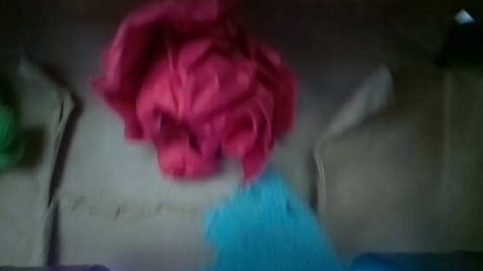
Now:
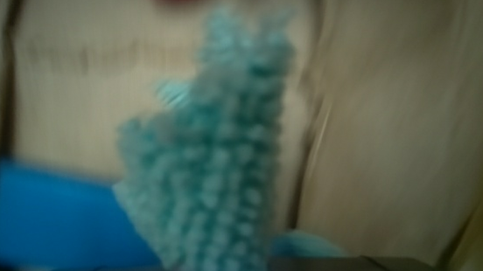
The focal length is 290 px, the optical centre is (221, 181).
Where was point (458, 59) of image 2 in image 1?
[443, 215]
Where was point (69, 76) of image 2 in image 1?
[104, 223]
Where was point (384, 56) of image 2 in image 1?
[374, 214]
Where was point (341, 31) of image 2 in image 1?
[336, 194]
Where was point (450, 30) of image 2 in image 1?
[438, 189]
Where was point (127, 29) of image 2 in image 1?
[153, 186]
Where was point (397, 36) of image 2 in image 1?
[387, 197]
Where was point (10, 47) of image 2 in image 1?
[55, 197]
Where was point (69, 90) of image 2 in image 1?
[104, 235]
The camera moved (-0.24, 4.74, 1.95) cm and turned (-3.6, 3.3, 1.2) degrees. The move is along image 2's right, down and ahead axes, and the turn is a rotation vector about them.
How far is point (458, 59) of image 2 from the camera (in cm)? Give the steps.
Match in image 1: (443, 215)
Lens distortion: too large to triangulate
Depth by eye ≈ 9.3 cm
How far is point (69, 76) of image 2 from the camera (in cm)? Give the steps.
Match in image 1: (104, 223)
Lens distortion: too large to triangulate
Depth by eye ≈ 9.6 cm
